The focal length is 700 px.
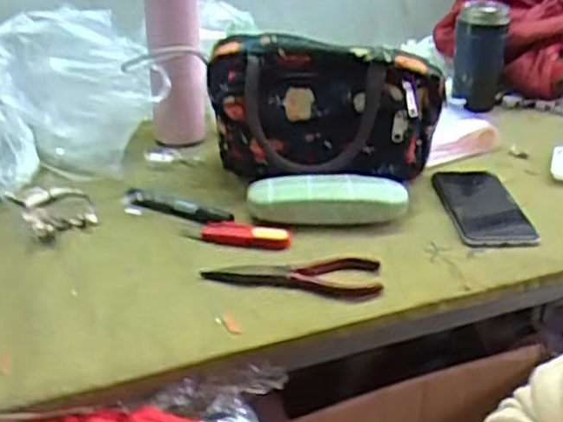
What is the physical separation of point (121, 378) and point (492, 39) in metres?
0.78

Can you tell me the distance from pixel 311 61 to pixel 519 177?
0.29m

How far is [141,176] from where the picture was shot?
822mm

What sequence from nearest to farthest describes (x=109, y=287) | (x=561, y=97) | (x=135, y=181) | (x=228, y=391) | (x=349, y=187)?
(x=228, y=391)
(x=109, y=287)
(x=349, y=187)
(x=135, y=181)
(x=561, y=97)

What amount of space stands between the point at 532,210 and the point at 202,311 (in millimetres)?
386

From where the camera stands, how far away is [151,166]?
0.83 m

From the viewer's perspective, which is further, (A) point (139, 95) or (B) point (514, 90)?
(B) point (514, 90)

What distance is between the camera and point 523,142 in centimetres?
91.7

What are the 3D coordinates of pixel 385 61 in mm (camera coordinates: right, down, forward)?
(108, -156, 720)

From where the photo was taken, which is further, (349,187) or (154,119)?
(154,119)

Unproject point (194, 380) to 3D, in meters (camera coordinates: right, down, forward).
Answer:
(-0.066, 0.129, 0.532)

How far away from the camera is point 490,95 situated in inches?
41.20

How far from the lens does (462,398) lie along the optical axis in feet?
3.06

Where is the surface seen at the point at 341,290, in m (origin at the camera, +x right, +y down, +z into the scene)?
(0.051, 0.067, 0.587)

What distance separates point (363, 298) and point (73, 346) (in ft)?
0.76

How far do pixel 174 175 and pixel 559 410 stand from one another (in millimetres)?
551

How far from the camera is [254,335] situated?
1.766 feet

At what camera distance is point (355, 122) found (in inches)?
29.29

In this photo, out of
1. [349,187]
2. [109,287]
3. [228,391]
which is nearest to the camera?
[228,391]

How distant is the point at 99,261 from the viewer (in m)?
0.64

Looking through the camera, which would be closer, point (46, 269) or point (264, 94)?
point (46, 269)

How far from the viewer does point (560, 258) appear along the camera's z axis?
2.120 feet

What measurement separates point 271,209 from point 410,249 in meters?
0.14
